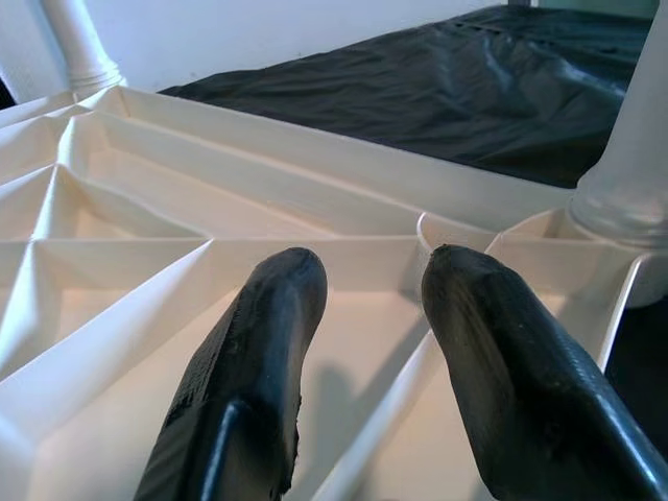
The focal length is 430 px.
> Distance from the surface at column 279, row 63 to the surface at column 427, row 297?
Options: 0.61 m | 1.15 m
0.61 m
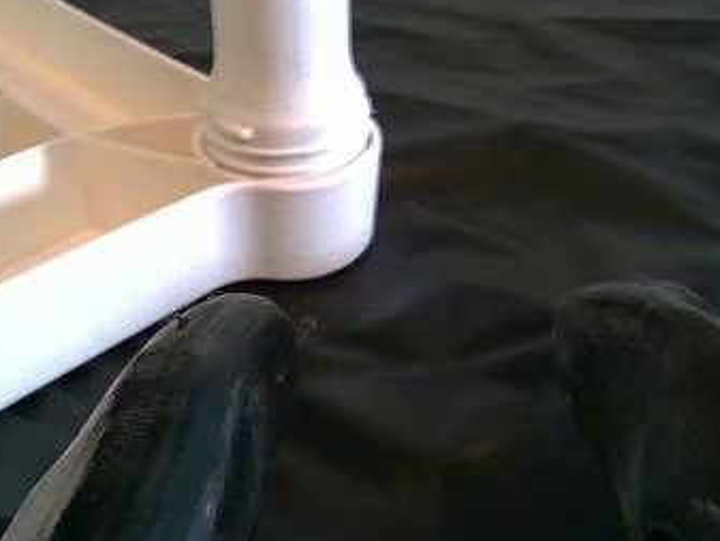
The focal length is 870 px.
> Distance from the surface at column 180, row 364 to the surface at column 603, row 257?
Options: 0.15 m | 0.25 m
0.15 m
